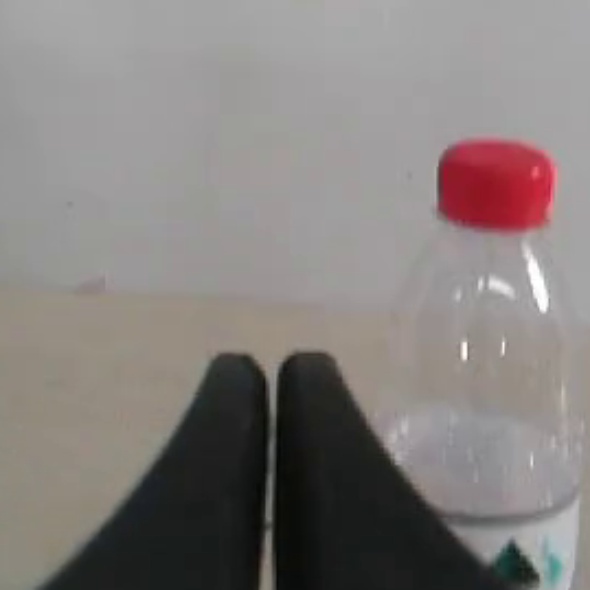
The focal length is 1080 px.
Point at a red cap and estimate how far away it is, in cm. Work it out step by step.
Pixel: (492, 183)
Edge pixels: (439, 186), (553, 186)
Apparent size = 553 - 439 = 114 px
Physical size ≈ 3.1 cm
Distance from the camera = focal length · physical size / apparent size = 1080 · 3.1 / 114 = 29.4 cm
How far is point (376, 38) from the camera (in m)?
0.640
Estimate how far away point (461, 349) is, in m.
0.313
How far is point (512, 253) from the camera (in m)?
0.302
